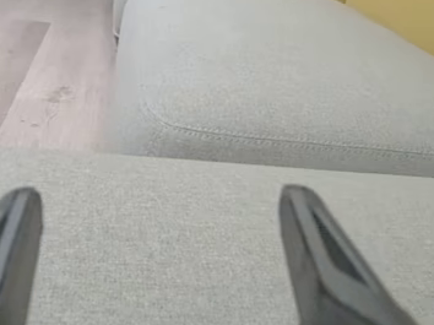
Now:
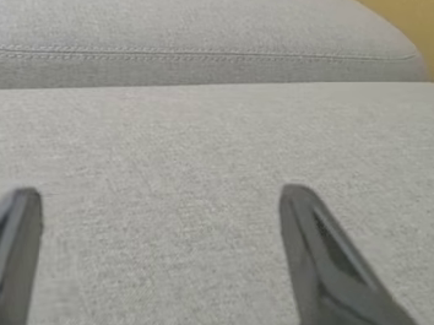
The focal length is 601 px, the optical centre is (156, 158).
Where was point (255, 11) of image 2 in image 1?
[420, 117]
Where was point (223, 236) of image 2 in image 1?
[377, 268]
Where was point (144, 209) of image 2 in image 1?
hidden
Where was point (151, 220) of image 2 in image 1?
hidden
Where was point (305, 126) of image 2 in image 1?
out of view
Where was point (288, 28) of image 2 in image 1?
out of view
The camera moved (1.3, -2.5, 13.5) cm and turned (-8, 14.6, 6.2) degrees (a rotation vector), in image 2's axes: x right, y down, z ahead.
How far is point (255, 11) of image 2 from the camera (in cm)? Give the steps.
Same point in image 1: (420, 117)
Lens distortion: small
With the camera's turn undone = (420, 117) rotated by (8, -14.6, -6.2) degrees = (246, 18)
Parallax in x = 246 - 255 = -9 px, too small to triangulate
Depth: about 59.9 cm
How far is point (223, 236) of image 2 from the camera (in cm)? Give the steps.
Same point in image 1: (377, 268)
Lens distortion: small
With the camera's turn undone = (377, 268) rotated by (8, -14.6, -6.2) degrees = (218, 164)
Parallax in y = 164 - 236 = -72 px
Pixels from centre = 164 - 158 = 6 px
Depth = (focal length * move down - pixels from centre * move ahead) / parallax = (601 * (-2.5) - 6 * 13.5) / (-72) = (-1502.5 - 81) / (-72) = -1583.5 / (-72) = 22.0 cm
